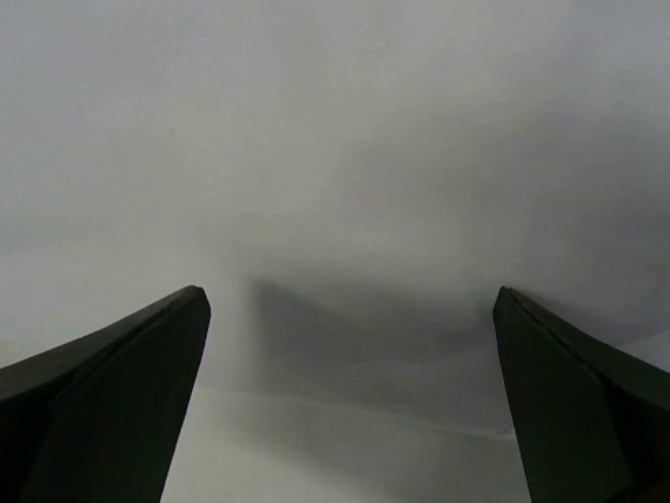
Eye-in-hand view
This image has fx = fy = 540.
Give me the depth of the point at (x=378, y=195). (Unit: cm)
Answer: About 15 cm.
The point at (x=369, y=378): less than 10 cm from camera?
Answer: No.
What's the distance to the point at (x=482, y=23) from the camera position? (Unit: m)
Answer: About 0.13 m.
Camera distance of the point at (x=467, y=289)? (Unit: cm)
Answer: About 15 cm.
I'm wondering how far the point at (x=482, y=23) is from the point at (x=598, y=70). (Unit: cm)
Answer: About 3 cm.
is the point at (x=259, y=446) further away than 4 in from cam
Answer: Yes.
